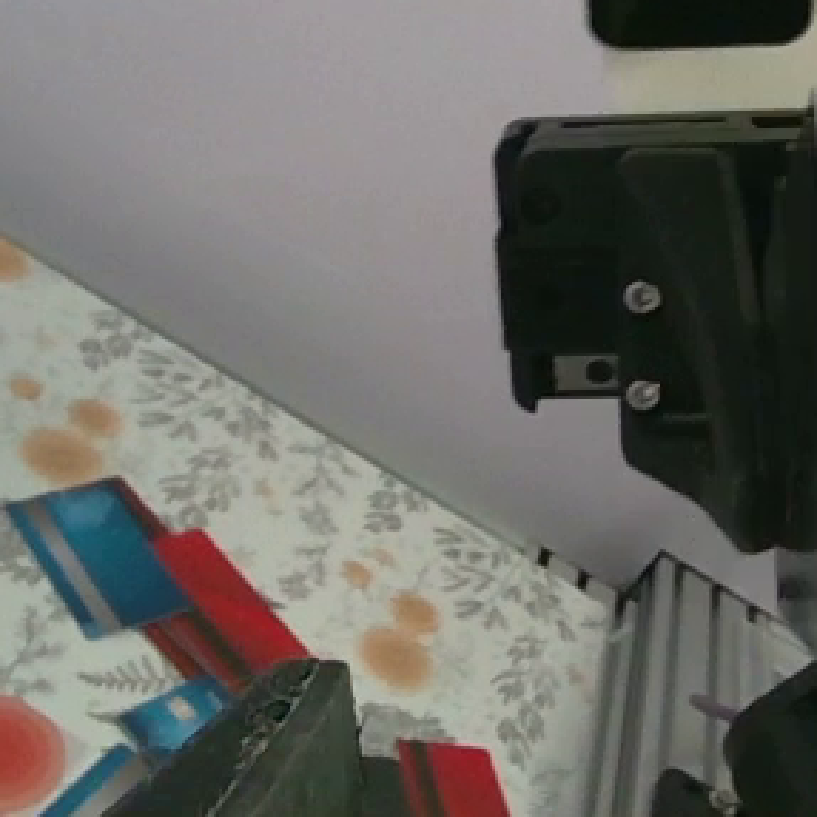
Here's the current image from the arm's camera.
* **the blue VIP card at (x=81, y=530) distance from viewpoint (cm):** 58.0
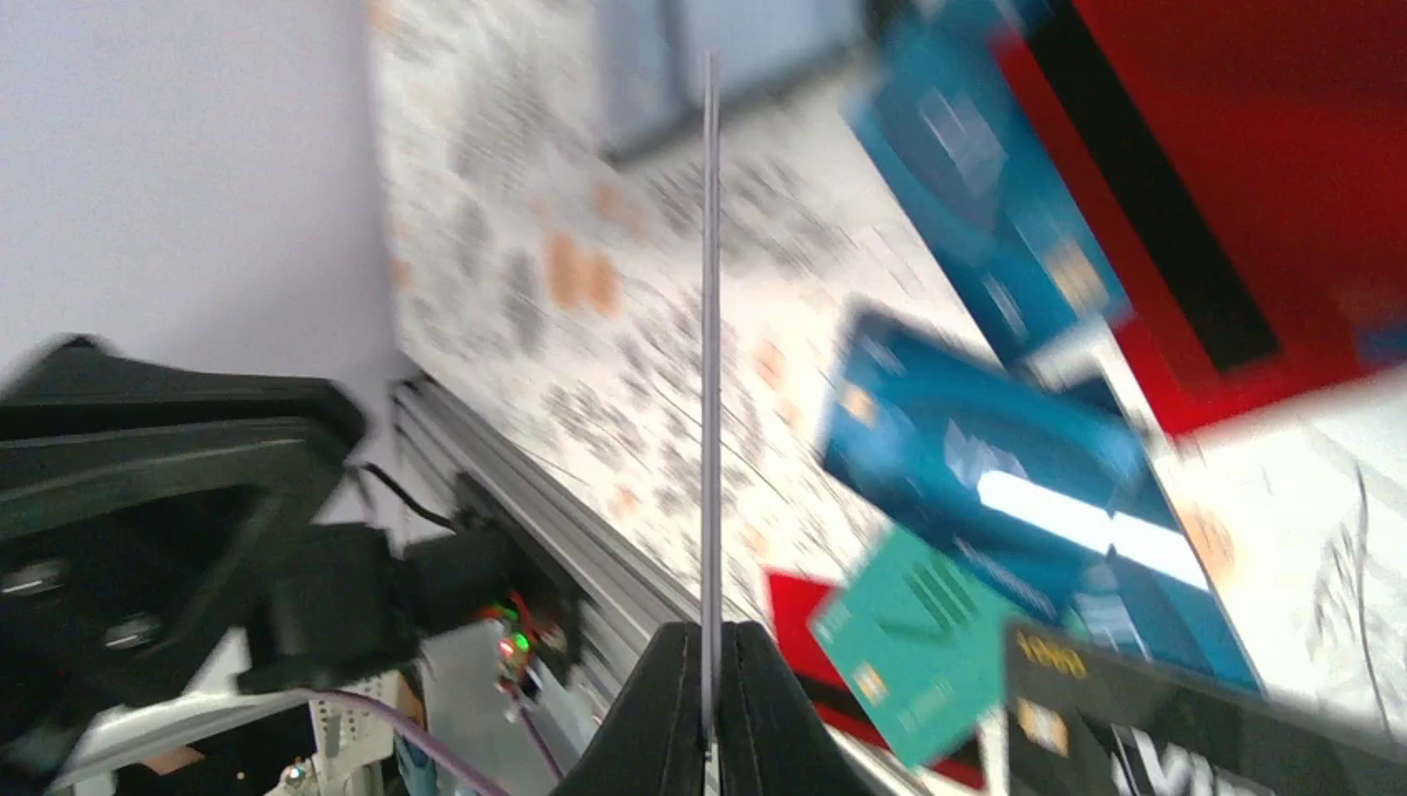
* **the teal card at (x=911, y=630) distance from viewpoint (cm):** 20.7
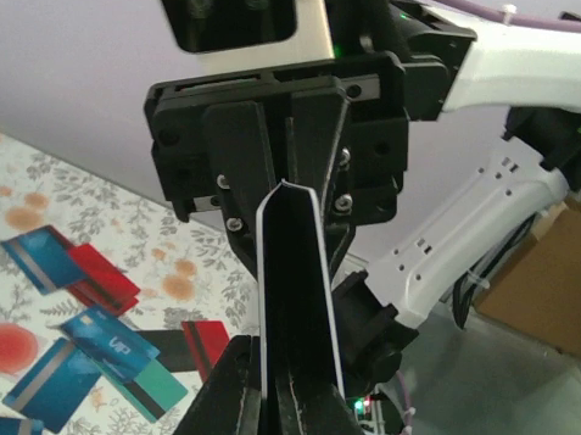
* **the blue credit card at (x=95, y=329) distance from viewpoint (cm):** 52.2
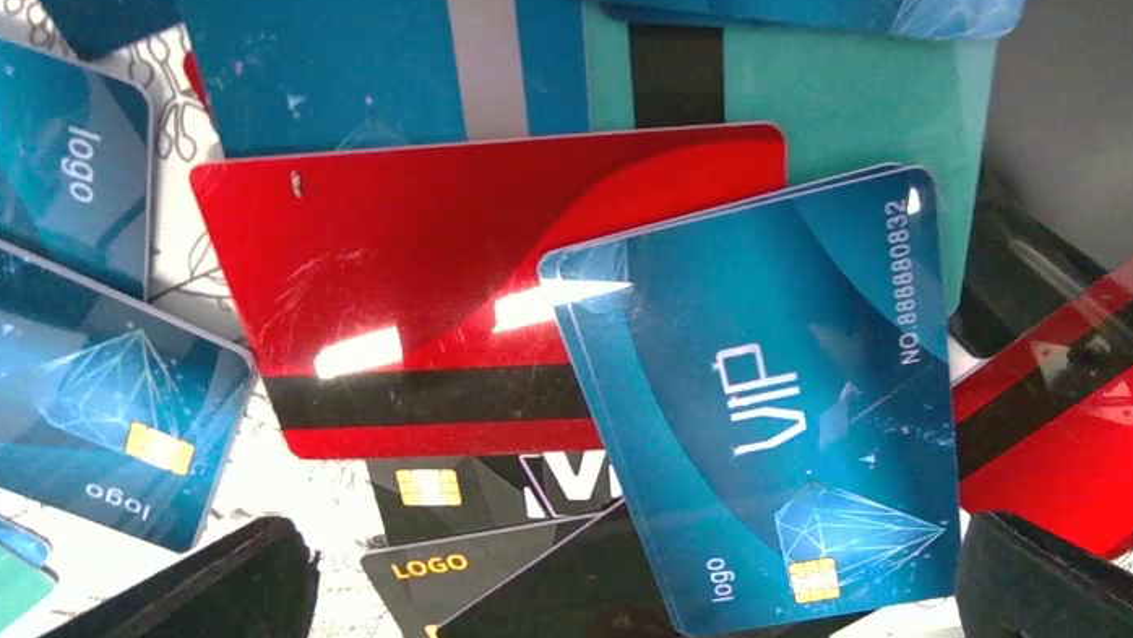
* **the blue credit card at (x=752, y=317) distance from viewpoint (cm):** 10.4
